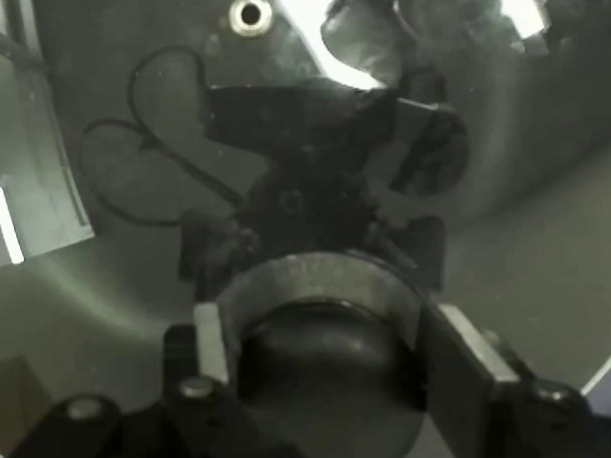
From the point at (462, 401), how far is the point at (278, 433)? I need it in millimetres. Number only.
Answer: 40
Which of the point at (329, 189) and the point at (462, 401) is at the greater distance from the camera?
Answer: point at (329, 189)
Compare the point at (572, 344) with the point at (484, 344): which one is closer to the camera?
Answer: point at (484, 344)
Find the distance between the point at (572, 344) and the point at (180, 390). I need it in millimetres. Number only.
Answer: 129
